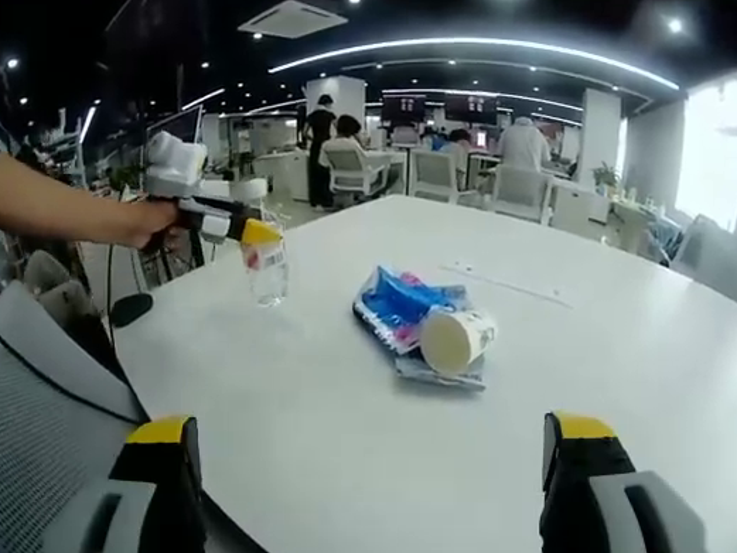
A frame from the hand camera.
Report the depth value at the point at column 596, row 310. Give it in m. 0.468 metres
What depth would a depth sensor at the camera report for the point at column 606, row 398 (m)? 0.279 metres
What is the distance between the camera and the point at column 393, row 48 (m)? 4.064 metres
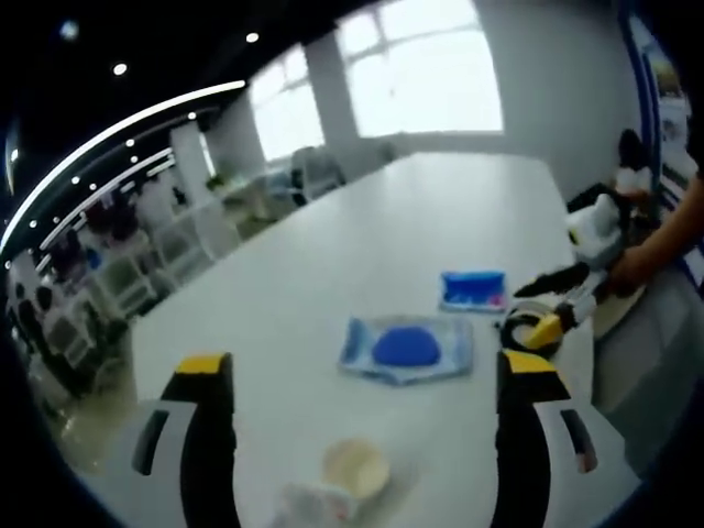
Report the depth value at the point at column 255, row 210. Give it in m. 3.201 metres
What depth would a depth sensor at the camera report for the point at column 380, row 142 (m)? 2.593 metres
What is the distance between the camera and the point at column 185, row 114 (m)? 3.089 metres
